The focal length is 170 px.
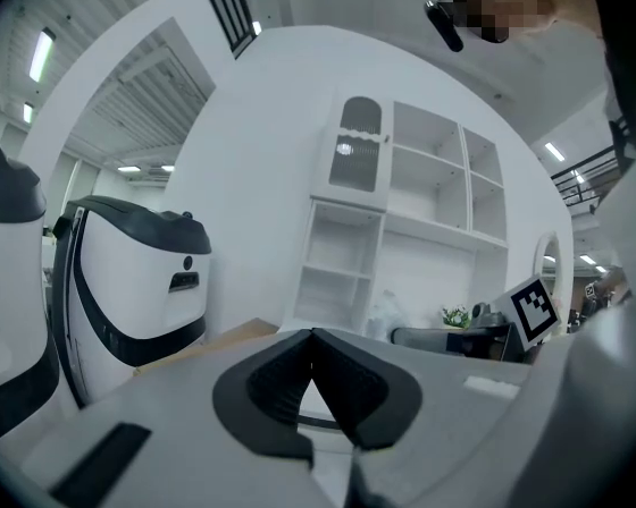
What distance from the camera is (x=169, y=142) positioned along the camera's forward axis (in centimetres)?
227.1

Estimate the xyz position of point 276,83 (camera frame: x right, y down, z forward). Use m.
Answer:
(-0.328, -1.372, 0.979)

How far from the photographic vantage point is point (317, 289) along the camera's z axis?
0.870 metres

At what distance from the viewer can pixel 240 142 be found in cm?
95.8

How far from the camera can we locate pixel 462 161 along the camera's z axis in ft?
2.095

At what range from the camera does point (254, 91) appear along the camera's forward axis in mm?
989

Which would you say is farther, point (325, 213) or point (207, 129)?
point (207, 129)

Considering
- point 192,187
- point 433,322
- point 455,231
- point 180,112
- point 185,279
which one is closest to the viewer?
point 185,279

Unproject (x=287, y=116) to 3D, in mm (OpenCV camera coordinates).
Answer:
(-201, -935, 945)

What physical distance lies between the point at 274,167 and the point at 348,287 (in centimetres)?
80.6

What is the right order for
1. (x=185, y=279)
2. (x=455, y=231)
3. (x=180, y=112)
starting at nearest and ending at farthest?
(x=185, y=279) → (x=455, y=231) → (x=180, y=112)

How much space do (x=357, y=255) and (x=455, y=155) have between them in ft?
2.549

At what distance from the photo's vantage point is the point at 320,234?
0.885 metres

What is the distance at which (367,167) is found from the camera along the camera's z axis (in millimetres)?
631

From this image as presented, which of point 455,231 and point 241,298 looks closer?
point 455,231

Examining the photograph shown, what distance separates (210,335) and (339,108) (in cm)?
143.1

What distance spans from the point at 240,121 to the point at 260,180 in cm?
57.5

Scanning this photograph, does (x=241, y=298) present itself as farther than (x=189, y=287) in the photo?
Yes

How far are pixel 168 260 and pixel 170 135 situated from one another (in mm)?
3445

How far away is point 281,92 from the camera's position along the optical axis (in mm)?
967

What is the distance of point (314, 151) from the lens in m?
0.915

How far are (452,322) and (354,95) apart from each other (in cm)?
121.7

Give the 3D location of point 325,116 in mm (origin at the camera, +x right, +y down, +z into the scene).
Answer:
(54, -906, 926)
